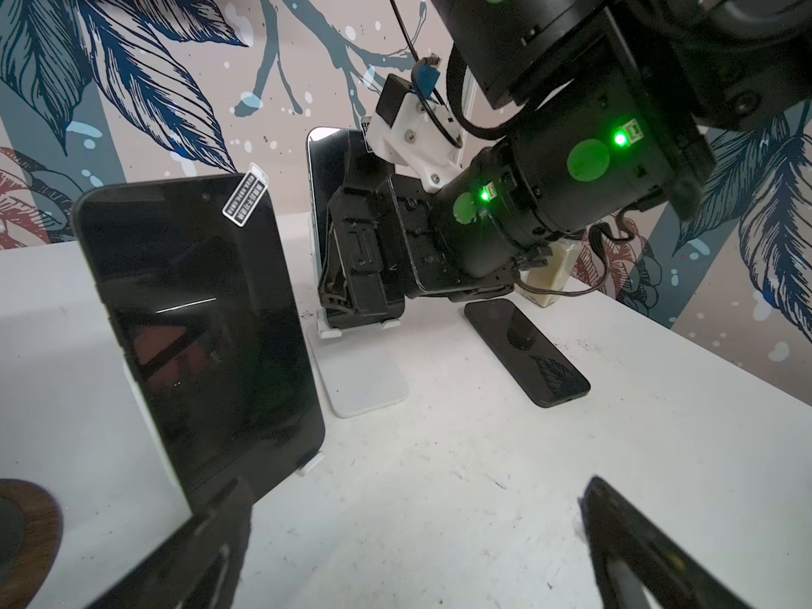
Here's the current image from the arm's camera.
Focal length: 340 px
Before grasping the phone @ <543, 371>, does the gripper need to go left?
no
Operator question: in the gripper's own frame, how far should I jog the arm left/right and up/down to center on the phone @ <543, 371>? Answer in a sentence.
In the gripper frame, pointing the fingers straight at the phone @ <543, 371> calls for a shift of 13.4 cm to the right and 13.1 cm down.
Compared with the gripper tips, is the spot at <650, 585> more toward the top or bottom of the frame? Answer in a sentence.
The spot at <650, 585> is nearer the bottom of the frame than the gripper tips.
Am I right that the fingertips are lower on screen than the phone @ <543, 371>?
Yes.
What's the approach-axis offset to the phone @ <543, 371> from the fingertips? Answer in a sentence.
Along the tool axis, the phone @ <543, 371> sits beyond the tool tip by 21.6 cm.
